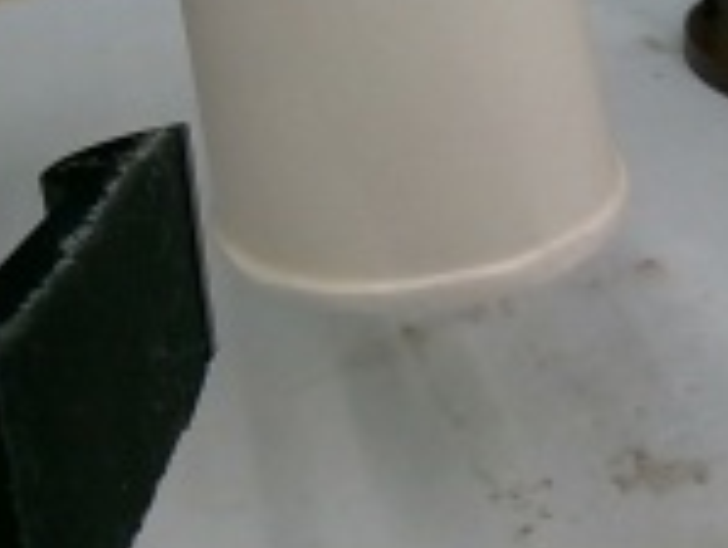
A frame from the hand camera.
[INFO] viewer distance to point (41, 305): 0.080 metres
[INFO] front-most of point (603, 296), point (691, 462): point (691, 462)
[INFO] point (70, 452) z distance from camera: 0.084 metres
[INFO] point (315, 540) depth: 0.224 metres
